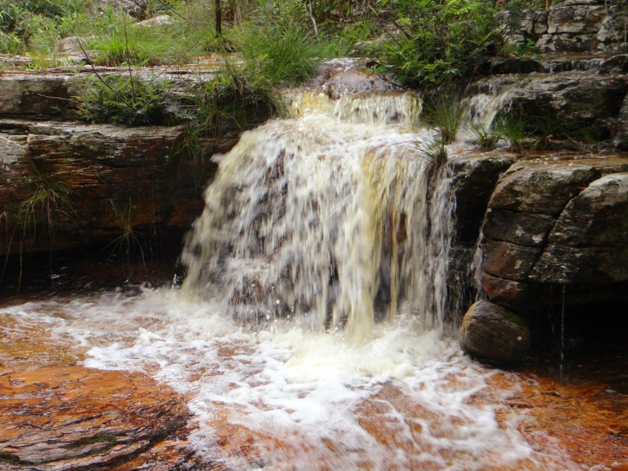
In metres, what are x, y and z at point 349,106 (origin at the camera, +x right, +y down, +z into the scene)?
(0.41, -1.49, 5.63)

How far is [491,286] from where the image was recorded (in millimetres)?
3510

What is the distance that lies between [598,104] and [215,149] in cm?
369

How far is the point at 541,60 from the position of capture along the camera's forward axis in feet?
17.1

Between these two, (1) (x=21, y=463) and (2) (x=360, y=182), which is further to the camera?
(2) (x=360, y=182)

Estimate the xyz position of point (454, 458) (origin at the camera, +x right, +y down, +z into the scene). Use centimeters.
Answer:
(72, 115, 252)

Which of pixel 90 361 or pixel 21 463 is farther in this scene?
pixel 90 361

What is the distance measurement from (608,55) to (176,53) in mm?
5140

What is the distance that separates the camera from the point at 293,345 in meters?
4.02

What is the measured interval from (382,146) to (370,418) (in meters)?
2.65

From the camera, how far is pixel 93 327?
4.27m

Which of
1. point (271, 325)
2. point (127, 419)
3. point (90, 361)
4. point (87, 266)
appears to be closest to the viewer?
point (127, 419)

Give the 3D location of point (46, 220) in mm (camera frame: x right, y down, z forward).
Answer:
(-2691, -156, 4922)

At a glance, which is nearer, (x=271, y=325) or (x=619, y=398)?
(x=619, y=398)

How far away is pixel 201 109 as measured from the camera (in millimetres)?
5336

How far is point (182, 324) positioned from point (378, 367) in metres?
1.89

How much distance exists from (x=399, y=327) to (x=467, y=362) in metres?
0.70

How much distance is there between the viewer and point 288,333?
4273mm

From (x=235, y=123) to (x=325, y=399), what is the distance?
3.48m

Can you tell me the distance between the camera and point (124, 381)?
3162 millimetres

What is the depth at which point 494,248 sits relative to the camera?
11.5 ft

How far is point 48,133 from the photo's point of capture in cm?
492

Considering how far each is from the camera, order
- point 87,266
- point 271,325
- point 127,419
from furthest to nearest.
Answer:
point 87,266
point 271,325
point 127,419
